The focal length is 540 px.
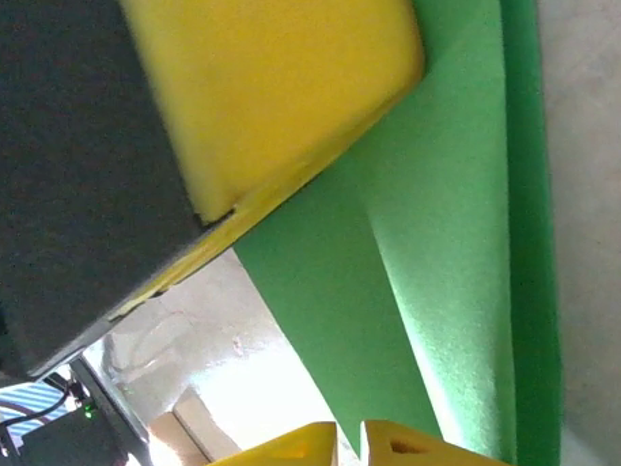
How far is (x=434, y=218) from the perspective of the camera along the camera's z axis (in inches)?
3.48

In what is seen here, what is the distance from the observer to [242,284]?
0.164 metres

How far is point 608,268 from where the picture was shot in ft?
0.229

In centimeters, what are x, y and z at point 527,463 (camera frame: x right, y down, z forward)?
(3.8, 4.0, 8.9)

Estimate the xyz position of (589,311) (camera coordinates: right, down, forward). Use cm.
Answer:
(4.0, 1.1, 7.4)

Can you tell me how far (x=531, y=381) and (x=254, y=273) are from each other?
0.080m

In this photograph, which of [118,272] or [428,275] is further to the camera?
[428,275]

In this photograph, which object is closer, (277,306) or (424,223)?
(424,223)

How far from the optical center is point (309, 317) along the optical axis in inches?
5.21

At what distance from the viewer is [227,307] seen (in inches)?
7.07

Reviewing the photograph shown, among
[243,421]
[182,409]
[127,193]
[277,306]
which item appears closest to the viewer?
[127,193]

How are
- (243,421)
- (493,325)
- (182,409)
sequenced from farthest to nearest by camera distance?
(182,409)
(243,421)
(493,325)

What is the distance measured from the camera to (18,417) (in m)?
0.439

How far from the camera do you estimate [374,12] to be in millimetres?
70

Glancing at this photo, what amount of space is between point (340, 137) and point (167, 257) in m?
0.028

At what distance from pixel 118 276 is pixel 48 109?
21mm

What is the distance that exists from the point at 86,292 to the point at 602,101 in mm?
68

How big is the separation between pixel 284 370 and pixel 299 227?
5.9 cm

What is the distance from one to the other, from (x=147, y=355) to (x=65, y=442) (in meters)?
0.199

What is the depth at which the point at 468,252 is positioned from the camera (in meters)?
0.085

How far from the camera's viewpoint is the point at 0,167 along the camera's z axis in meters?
0.066

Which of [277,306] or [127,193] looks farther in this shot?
[277,306]

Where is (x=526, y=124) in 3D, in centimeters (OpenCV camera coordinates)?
(3.0, -1.5, 7.2)
